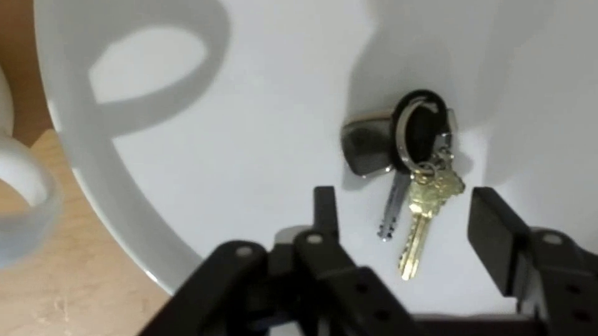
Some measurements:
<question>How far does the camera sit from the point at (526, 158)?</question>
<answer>roughly 19.1 cm</answer>
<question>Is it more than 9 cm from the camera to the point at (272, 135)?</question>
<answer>yes</answer>
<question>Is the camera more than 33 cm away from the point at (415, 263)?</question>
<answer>no</answer>
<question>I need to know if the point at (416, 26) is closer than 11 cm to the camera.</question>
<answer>no</answer>
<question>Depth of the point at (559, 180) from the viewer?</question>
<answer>roughly 19.1 cm</answer>
